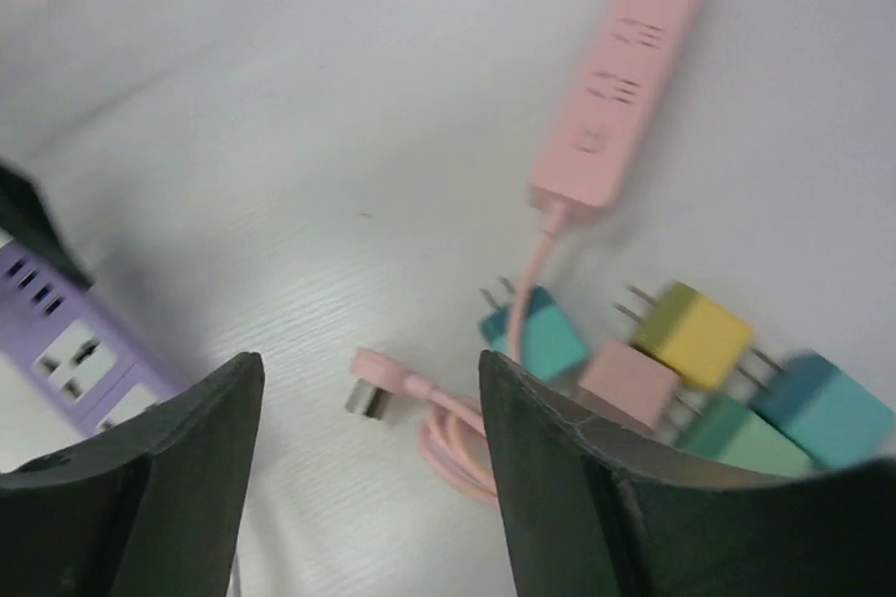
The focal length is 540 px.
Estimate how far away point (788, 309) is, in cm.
29.1
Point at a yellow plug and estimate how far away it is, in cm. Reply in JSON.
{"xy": [690, 335], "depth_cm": 27.0}
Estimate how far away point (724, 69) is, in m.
0.33
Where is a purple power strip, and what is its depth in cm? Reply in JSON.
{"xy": [100, 376], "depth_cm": 28.0}
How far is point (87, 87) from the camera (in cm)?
42.0
